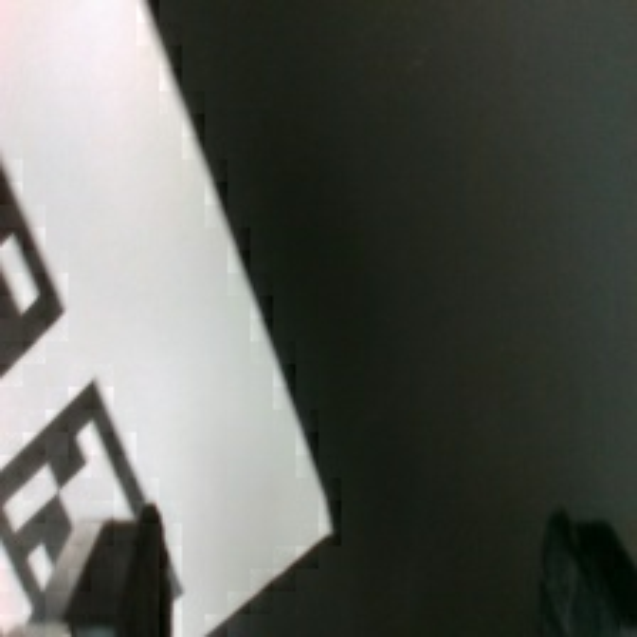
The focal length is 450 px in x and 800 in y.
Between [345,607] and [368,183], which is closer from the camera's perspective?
[368,183]

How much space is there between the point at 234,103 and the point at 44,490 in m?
0.094

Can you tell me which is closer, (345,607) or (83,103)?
(83,103)

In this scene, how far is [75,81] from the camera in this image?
12.5 cm

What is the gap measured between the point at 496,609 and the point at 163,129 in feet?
0.437

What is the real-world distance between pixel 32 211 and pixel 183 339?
0.155 ft

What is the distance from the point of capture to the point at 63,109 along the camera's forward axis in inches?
4.96

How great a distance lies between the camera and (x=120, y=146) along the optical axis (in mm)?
127

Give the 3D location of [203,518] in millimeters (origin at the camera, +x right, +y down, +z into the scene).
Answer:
(-39, 37, 145)

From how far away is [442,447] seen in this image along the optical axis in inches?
5.49

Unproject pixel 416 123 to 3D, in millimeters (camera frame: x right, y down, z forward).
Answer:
(26, -30, 125)

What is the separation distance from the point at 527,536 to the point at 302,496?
72mm

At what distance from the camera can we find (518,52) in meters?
0.121

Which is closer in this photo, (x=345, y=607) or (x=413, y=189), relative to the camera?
(x=413, y=189)

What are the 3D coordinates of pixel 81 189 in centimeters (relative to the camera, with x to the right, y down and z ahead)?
(-6.9, -2.0, 12.9)

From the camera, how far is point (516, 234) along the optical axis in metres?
0.129

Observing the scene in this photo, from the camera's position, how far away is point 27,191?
130 mm

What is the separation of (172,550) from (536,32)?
0.455 ft

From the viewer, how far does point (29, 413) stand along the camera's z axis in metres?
0.141

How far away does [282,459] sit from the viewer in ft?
0.463
